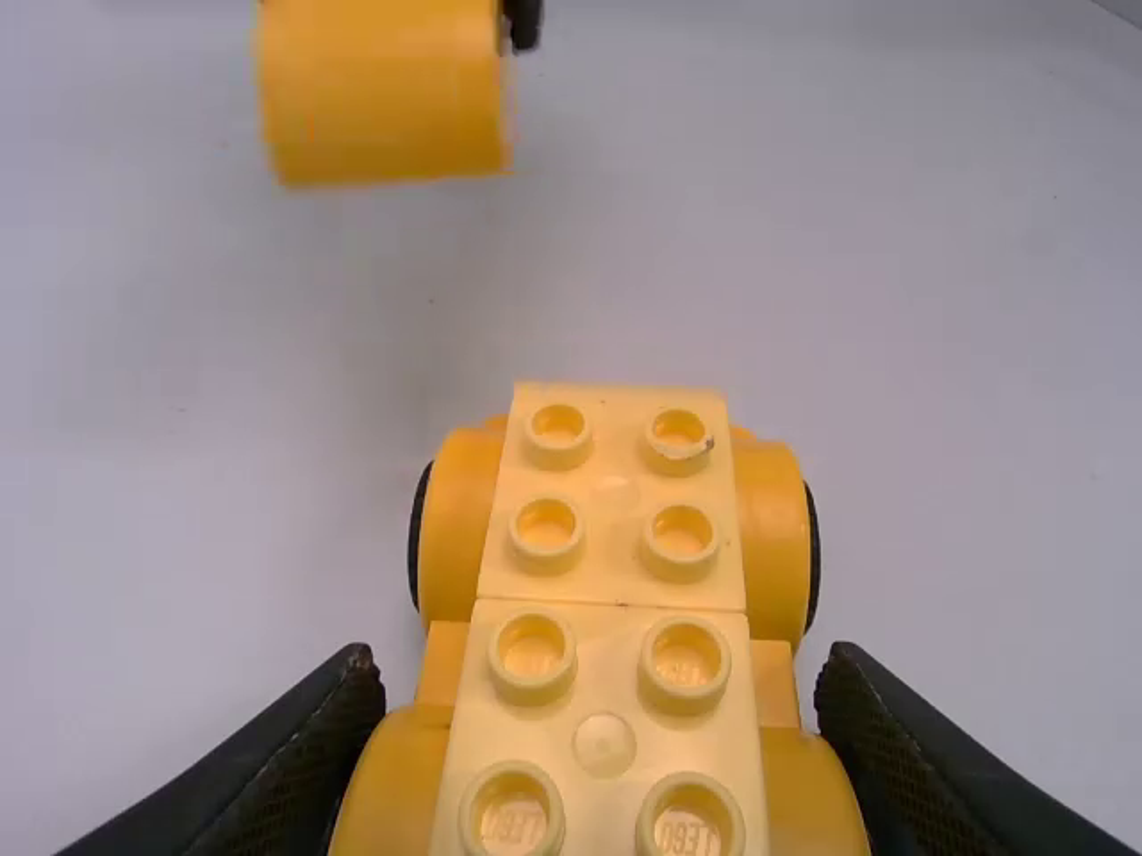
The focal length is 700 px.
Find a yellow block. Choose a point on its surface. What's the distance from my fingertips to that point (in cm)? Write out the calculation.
Where the fingertips would meet: pixel (589, 687), depth: about 9.5 cm
Yellow block: pixel (382, 90), depth: about 9.4 cm
Ahead = object depth - fingertip depth = 9.4 - 9.5 = -0.1 cm
Right of the fingertips: about -2.8 cm
Down from the fingertips: about -8.1 cm
Total distance = sqrt(ahead^2 + right^2 + down^2) = sqrt((-0.1)^2 + (-2.8)^2 + (-8.1)^2) = 8.6 cm
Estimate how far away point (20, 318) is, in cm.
17.6
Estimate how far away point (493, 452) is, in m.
0.10
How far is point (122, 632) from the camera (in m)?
0.12
